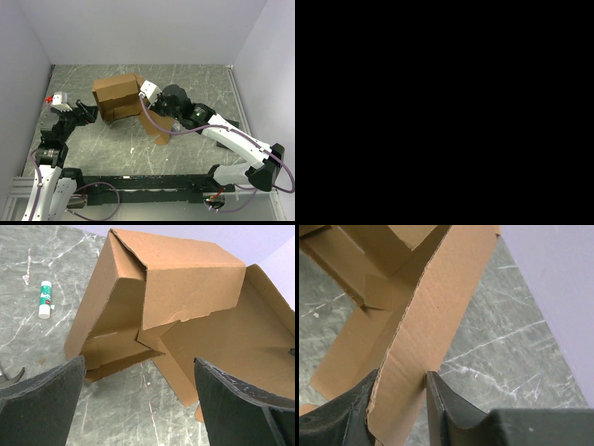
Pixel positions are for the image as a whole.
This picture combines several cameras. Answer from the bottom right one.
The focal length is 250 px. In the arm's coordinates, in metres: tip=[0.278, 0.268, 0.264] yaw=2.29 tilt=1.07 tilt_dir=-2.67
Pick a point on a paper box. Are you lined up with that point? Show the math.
Paper box: pixel (436, 306)
Spot straight below the gripper: (404, 374)
Error right in the image ≈ 0.008 m
Error up in the image ≈ 0.037 m
Image right, in the arm's axes = (cos(yaw), sin(yaw)) = (cos(2.29), sin(2.29)) = (-0.659, 0.752)
Image up, in the arm's axes = (-sin(yaw), cos(yaw)) = (-0.752, -0.659)
Move = error right × image right + error up × image up = 0.008 × (-0.659, 0.752) + 0.037 × (-0.752, -0.659) = (-0.033, -0.018) m
Goal = tip + move = (0.278, 0.268) + (-0.033, -0.018) = (0.245, 0.250) m
Length of the move = √((-0.033)² + (-0.018)²) = 0.038 m
Lined up (within 0.02 m)? 0.038 ≥ 0.02, so no
